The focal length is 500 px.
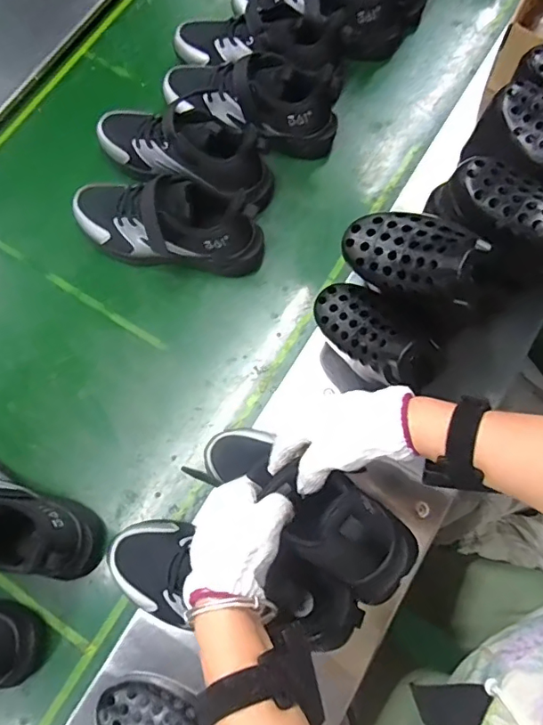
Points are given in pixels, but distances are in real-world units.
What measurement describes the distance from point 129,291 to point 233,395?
0.204m

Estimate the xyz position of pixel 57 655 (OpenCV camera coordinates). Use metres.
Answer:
(-0.244, 0.334, 0.573)

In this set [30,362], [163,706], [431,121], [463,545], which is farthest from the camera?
[463,545]

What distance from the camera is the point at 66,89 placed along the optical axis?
765 mm

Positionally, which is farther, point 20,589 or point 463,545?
point 463,545

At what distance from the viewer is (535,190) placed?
53.1 cm

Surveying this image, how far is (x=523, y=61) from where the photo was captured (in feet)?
2.019

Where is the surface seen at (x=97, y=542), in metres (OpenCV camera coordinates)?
(-0.196, 0.203, 0.568)

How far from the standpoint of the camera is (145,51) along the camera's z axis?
843 millimetres

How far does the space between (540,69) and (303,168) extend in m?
0.310

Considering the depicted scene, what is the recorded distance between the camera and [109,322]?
0.661 metres

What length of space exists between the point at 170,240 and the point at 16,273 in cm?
24.2

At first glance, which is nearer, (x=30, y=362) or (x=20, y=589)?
(x=20, y=589)

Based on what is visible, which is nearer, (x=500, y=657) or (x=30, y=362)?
(x=500, y=657)

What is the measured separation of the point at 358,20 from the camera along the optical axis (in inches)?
28.49

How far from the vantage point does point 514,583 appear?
0.620m

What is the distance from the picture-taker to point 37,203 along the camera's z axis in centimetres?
71.9

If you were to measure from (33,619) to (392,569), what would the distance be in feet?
1.298

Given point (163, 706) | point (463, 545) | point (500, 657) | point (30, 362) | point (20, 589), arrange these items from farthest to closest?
point (463, 545) > point (30, 362) > point (20, 589) > point (163, 706) > point (500, 657)

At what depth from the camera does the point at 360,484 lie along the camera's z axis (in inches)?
27.45

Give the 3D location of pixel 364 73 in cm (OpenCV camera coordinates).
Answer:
(14.6, -45.4, 79.1)

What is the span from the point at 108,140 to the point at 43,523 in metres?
0.501

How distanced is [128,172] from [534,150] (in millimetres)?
530
